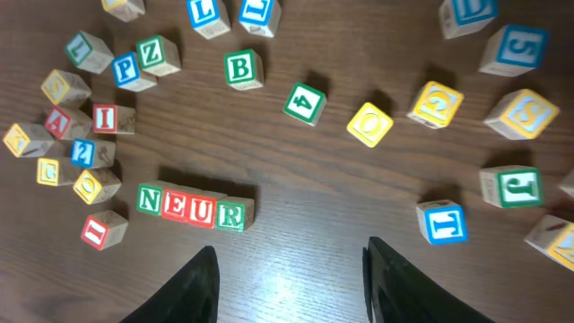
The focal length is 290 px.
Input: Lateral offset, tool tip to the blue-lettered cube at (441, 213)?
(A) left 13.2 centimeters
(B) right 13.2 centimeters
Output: B
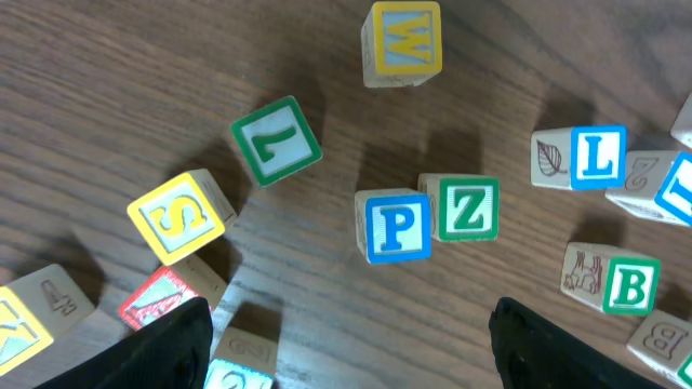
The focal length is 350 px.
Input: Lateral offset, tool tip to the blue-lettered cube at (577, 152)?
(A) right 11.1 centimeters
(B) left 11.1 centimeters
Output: A
